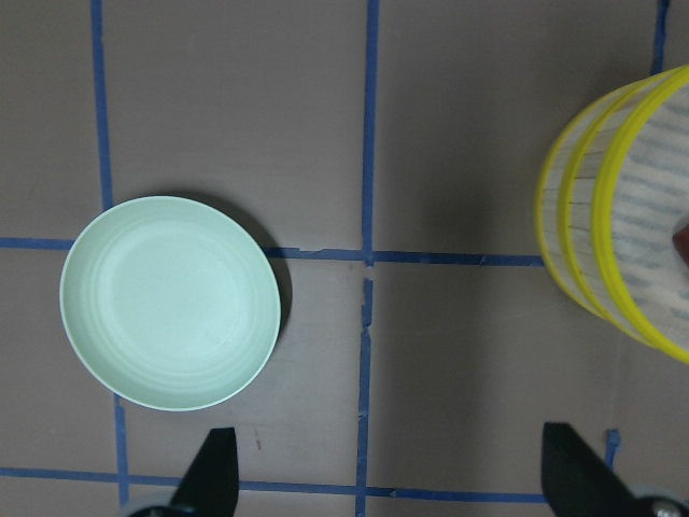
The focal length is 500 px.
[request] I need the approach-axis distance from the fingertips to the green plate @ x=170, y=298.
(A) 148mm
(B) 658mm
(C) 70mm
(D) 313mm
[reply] (D) 313mm
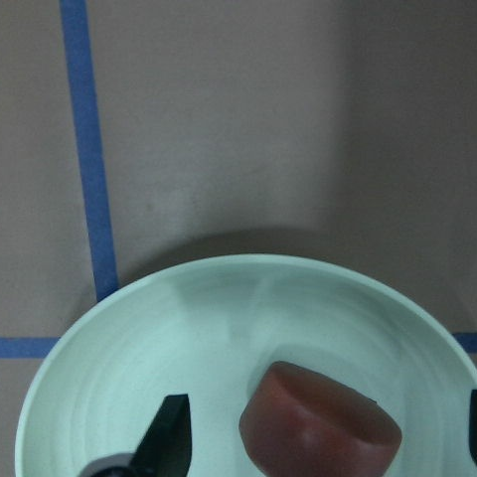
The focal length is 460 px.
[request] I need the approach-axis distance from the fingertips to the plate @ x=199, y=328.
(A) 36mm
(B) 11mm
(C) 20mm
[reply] (A) 36mm
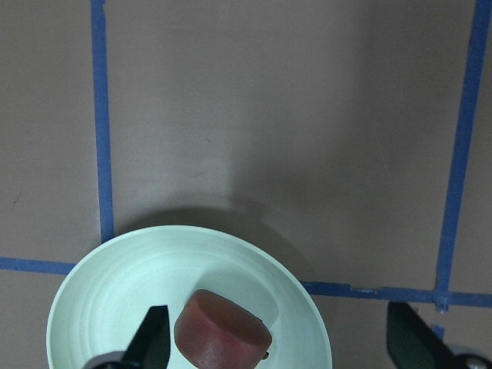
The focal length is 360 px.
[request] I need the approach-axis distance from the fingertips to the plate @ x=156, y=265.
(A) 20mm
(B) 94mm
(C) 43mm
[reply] (B) 94mm
